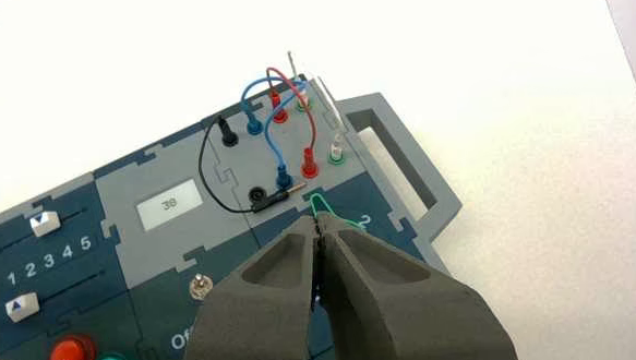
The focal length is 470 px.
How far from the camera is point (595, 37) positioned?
508 mm

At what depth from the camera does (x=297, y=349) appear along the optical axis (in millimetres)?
72

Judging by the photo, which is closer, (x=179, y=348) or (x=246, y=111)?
(x=179, y=348)

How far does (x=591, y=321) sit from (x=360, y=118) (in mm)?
246

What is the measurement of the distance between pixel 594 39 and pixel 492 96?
13.5 centimetres

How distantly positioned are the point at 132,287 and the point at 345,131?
0.201 metres

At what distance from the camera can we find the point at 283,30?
53.8 cm

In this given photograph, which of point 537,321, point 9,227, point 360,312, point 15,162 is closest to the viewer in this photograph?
point 360,312

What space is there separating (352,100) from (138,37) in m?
0.315

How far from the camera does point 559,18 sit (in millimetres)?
522

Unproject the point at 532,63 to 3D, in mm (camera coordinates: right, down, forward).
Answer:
(226, -123, 497)

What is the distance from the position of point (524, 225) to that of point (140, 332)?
33.0 centimetres

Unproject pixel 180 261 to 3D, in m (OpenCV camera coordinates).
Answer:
(-0.102, 0.060, 0.340)

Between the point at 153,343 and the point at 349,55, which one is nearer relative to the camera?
the point at 153,343

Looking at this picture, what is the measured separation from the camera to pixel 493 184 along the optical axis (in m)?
0.444

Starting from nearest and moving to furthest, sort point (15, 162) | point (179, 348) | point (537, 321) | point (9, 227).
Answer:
point (179, 348)
point (9, 227)
point (537, 321)
point (15, 162)

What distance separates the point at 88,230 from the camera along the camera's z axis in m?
0.353

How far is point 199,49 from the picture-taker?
1.745 feet

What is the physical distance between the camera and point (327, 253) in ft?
0.394

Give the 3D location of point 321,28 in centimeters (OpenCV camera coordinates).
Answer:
(0.3, -17.8, 53.6)

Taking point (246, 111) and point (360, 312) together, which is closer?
point (360, 312)

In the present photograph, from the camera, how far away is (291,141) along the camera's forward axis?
1.231 feet

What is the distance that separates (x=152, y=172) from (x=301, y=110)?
0.438ft
